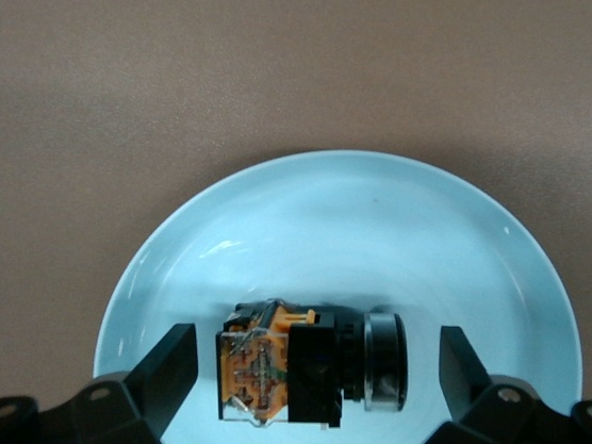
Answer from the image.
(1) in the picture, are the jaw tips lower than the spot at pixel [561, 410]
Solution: No.
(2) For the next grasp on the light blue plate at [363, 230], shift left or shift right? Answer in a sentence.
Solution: The light blue plate lies to the gripper's right.
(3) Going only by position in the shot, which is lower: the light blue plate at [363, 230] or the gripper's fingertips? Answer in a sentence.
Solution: In the shot, the gripper's fingertips appear lower than the light blue plate at [363, 230].
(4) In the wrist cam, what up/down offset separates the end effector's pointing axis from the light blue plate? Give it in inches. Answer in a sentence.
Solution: Relative to where the jaws point in the wrist view, the light blue plate is 1.9 inches up.
